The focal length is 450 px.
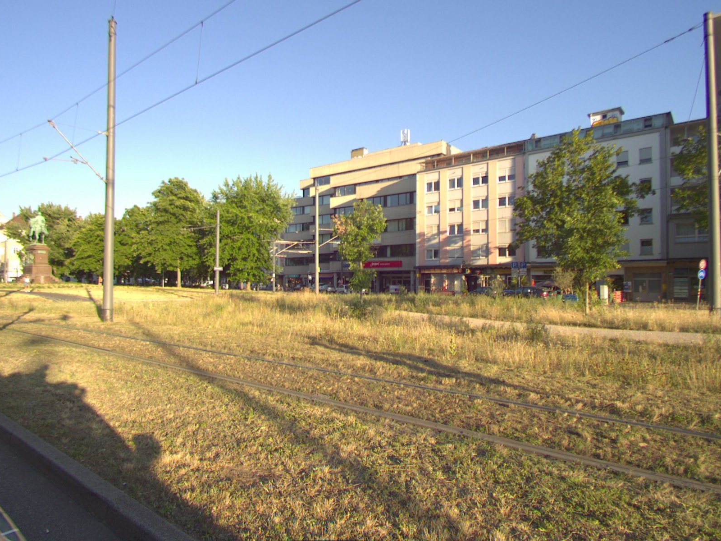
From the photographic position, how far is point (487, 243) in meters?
56.0

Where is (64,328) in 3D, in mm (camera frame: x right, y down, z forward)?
(-10061, 1934, 14638)

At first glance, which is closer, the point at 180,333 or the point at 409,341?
the point at 409,341

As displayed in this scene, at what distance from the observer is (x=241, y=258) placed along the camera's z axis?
60.7m

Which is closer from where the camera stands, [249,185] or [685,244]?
[685,244]

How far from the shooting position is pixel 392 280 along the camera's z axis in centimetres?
7770

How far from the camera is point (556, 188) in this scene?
39393 mm

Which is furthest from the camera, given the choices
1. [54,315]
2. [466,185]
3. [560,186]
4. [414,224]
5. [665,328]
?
[414,224]

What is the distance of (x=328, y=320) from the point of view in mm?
16612

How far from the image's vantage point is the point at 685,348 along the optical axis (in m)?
10.4

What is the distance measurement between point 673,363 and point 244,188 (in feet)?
189

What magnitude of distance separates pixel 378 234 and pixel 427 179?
45.3m

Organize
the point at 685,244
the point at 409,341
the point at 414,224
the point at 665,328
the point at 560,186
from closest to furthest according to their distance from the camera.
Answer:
the point at 409,341, the point at 665,328, the point at 560,186, the point at 685,244, the point at 414,224

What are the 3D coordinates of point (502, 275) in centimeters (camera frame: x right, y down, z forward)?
(1399, 48, 4583)

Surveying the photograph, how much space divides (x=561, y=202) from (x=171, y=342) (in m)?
39.0

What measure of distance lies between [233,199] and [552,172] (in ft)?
136

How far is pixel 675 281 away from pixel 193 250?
191ft

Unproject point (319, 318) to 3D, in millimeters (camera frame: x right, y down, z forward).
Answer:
(-1670, 1859, 17987)

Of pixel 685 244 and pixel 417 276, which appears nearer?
pixel 685 244

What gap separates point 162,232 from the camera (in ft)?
206

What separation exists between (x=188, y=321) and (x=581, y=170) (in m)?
36.9

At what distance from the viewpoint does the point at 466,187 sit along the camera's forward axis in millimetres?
57755

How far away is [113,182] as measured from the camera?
653 inches
